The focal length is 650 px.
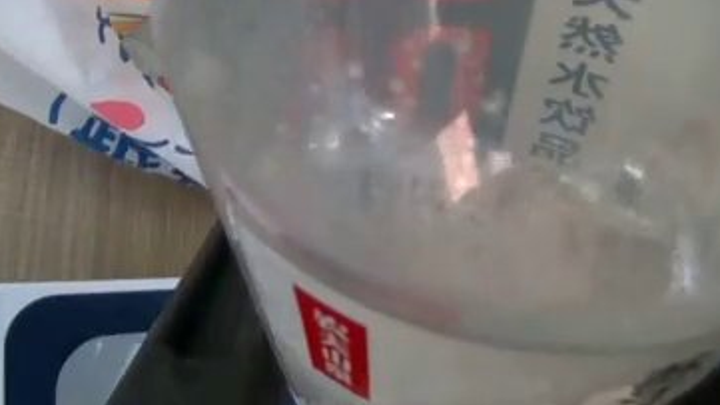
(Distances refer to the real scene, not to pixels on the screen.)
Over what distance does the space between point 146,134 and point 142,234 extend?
6.9 centimetres

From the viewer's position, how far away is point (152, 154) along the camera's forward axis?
208 millimetres

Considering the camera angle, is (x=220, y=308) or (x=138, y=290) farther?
(x=138, y=290)

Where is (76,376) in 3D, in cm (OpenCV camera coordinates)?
(-6.5, 4.0, 15.3)

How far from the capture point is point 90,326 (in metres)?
0.16

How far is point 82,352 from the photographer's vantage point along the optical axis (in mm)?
154

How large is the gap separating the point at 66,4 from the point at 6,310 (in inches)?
2.76

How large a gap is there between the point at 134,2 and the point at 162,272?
112mm

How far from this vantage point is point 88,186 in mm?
224

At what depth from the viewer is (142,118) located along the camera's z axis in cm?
17.4

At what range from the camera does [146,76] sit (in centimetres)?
16.8

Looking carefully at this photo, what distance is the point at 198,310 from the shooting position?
8.8 centimetres

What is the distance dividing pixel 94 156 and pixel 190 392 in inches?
6.69

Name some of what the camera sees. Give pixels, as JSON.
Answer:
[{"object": "bottle", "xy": [559, 92]}]

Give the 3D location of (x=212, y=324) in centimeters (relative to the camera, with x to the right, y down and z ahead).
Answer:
(-1.9, 1.6, 8.6)

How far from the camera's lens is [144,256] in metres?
0.24
